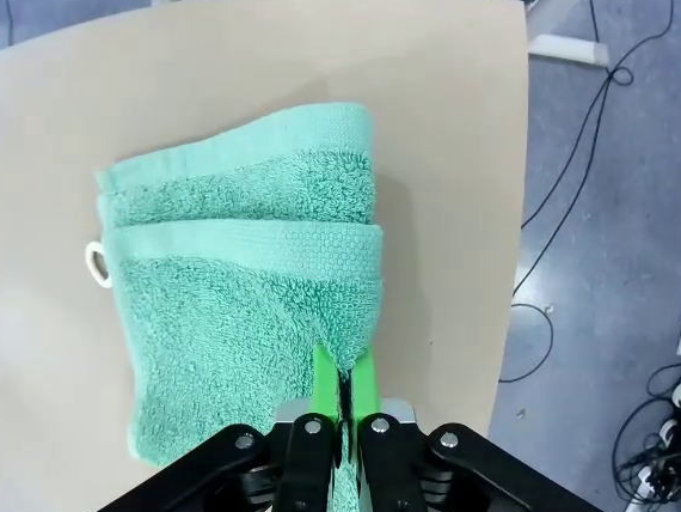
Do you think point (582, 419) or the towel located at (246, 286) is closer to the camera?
The towel located at (246, 286) is closest.
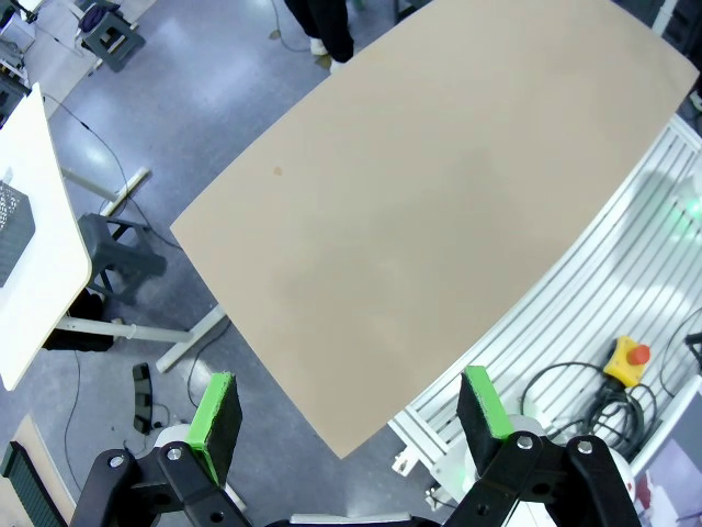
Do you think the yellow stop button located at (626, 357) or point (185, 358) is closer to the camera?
The yellow stop button located at (626, 357) is closest.
